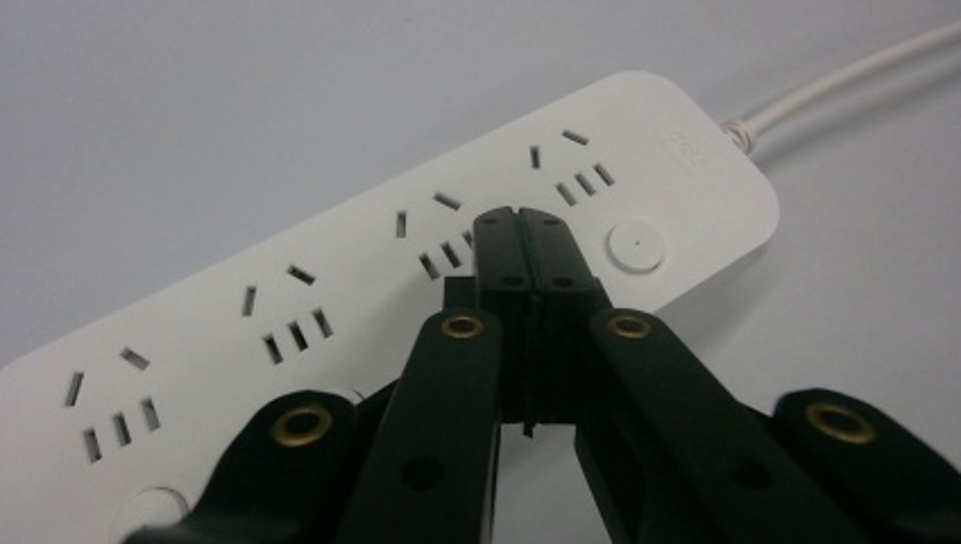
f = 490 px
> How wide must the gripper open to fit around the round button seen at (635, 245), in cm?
1.5 cm
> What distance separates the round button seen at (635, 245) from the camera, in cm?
12.9 cm
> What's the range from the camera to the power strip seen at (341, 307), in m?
0.121 m
